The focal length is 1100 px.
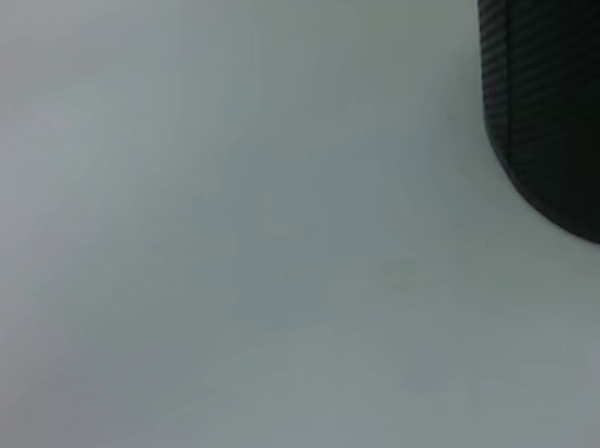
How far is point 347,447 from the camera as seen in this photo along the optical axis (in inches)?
8.92

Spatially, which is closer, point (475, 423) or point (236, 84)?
point (475, 423)

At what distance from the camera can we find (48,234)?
260 mm

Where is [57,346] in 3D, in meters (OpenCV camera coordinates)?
(-0.052, 0.027, 0.248)

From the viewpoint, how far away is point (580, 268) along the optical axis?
23.4 centimetres

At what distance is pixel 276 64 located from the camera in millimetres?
270

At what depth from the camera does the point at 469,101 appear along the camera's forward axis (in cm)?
25.7

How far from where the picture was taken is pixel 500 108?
22.8cm

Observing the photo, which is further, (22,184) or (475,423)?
(22,184)

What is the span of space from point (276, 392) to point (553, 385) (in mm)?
58

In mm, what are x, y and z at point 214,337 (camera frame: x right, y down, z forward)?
(-18, 25, 242)

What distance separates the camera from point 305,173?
256mm

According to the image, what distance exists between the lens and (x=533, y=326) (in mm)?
230

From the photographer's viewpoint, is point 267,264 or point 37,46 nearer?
point 267,264

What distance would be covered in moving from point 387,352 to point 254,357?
0.094ft

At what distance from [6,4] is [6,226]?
64 millimetres

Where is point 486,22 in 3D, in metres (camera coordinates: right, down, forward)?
(0.036, -0.039, 0.210)

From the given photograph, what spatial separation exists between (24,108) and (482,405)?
5.25 inches

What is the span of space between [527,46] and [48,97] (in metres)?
0.133

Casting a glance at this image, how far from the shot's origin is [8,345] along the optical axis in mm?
250

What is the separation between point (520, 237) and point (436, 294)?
0.074ft
